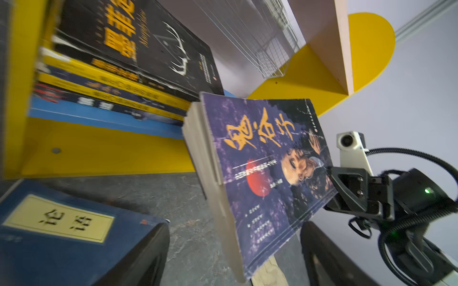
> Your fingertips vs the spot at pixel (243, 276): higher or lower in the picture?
In the picture, the fingertips appear higher than the spot at pixel (243, 276).
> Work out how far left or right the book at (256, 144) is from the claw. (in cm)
Maybe 2.5 centimetres to the right.
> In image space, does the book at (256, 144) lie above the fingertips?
Yes.
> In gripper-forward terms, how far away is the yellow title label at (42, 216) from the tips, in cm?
About 7.1 centimetres along the axis.
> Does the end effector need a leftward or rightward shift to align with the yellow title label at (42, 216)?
From what I can see, left.
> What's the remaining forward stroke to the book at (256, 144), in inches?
The book at (256, 144): 2.8 inches.
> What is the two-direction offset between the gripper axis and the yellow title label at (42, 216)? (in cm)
The gripper should go 21.8 centimetres to the left and 6.8 centimetres down.
